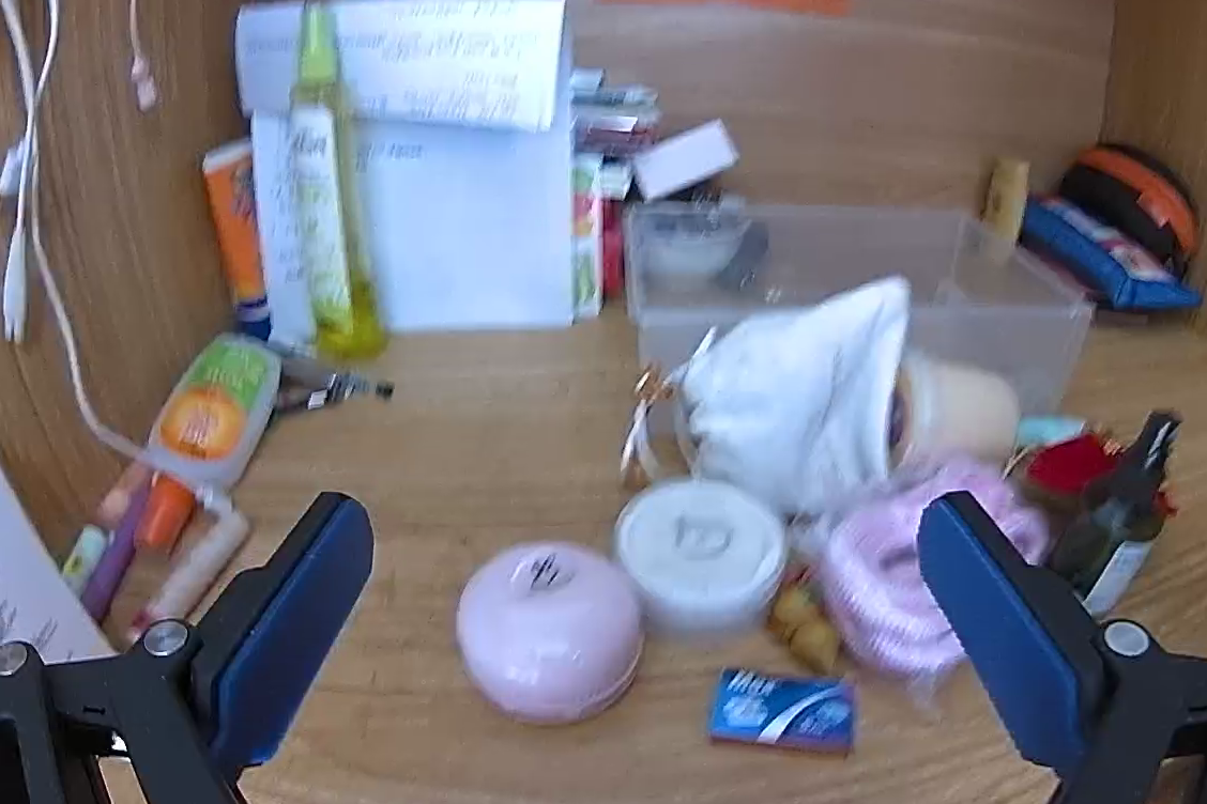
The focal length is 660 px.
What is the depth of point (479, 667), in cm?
17.7
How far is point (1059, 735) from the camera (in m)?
0.054
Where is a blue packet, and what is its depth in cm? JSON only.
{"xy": [783, 711], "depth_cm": 18.4}
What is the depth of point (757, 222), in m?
0.438
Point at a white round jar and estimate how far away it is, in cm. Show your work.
Location: (701, 556)
Edge pixels: (614, 555), (788, 555)
Size in the image = 788 − 614 = 174 px
True size ≈ 6.2 cm
Depth = focal length × true size / size in the image = 660 × 6.2 / 174 = 23.5 cm
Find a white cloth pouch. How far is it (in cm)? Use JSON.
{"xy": [808, 401], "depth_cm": 26.1}
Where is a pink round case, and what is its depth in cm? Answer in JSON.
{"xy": [551, 631], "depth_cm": 18.0}
